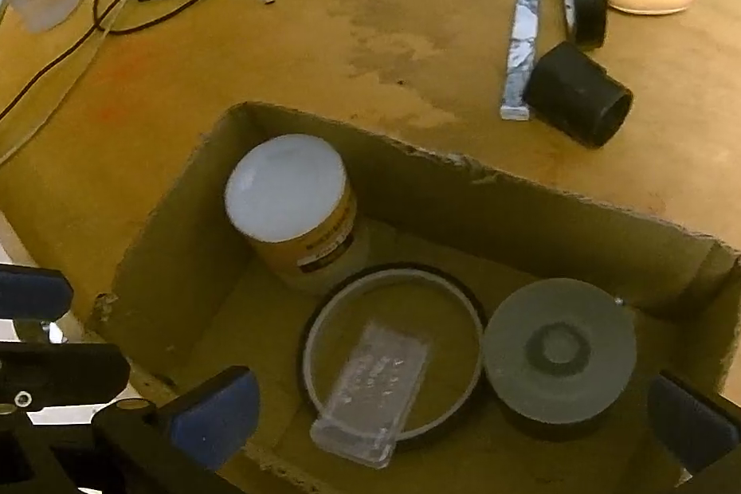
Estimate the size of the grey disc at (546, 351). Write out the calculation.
Physical size ≈ 5.7 cm
Edge pixels: (483, 351), (636, 351)
Size in pixels = 636 - 483 = 153 px
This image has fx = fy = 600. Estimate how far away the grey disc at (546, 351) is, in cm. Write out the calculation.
Depth = focal length · physical size / size in pixels = 600 · 5.7 / 153 = 22.4 cm
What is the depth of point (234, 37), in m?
0.414
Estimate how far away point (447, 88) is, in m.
0.358
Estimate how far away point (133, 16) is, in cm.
45.9
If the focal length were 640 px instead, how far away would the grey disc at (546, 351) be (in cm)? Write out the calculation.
Depth = focal length · physical size / size in pixels = 640 · 5.7 / 153 = 23.8 cm
